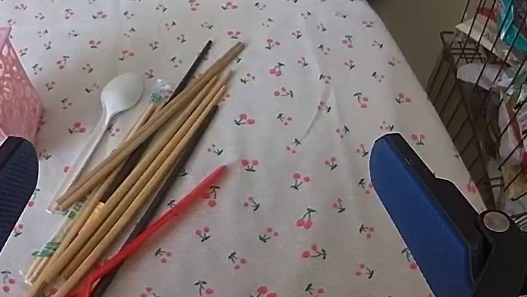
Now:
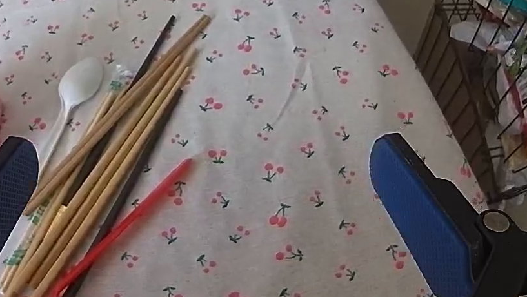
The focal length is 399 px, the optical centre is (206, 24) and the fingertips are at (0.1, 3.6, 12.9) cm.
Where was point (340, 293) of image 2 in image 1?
[360, 290]
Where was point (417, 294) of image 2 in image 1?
[429, 294]
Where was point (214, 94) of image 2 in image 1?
[247, 111]
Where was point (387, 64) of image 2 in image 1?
[402, 93]
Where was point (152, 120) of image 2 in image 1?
[190, 131]
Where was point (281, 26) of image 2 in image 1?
[308, 56]
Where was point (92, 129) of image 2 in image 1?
[132, 135]
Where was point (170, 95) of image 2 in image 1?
[207, 110]
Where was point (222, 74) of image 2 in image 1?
[254, 94]
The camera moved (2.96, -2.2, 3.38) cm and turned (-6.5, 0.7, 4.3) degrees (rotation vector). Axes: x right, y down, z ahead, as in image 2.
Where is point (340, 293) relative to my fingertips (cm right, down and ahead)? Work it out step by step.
In image 1: (360, 290)
Lens distortion: large, but it has little effect on this depth
Without the rotation = (360, 290) rotated by (6.5, -0.7, -4.3) degrees = (361, 217)
Disparity in y = 217 − 293 = -76 px
Pixels from centre = 217 − 24 = 193 px
Depth = (focal length × move down − pixels from centre × move ahead) / disparity = (399 × (-2.2) − 193 × 3.38) / (-76) = (-877.8 − 652.34) / (-76) = -1530.14 / (-76) = 20.1 cm
Right of the camera ≈ 8.5 cm
Down from the camera ≈ 17.1 cm
Offset = (right, down, depth) − fingertips = (8.5, 17.1, 20.1) − (0.1, 3.6, 12.9) = (8.4, 13.5, 7.2) cm
Between the fingers? no
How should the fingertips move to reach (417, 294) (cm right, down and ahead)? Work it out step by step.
In image 1: (429, 294)
Lens distortion: large, but it has little effect on this depth
Without the rotation = (429, 294) rotated by (6.5, -0.7, -4.3) degrees = (425, 215)
Disparity in y = 215 − 294 = -79 px
Pixels from centre = 215 − 24 = 191 px
Depth = (focal length × move down − pixels from centre × move ahead) / disparity = (399 × (-2.2) − 191 × 3.38) / (-79) = (-877.8 − 645.58) / (-79) = -1523.38 / (-79) = 19.3 cm
Right of the camera ≈ 14.2 cm
Down from the camera ≈ 18.1 cm
Offset = (right, down, depth) − fingertips = (14.2, 18.1, 19.3) − (0.1, 3.6, 12.9) = (14.1, 14.5, 6.4) cm
Between the fingers? no
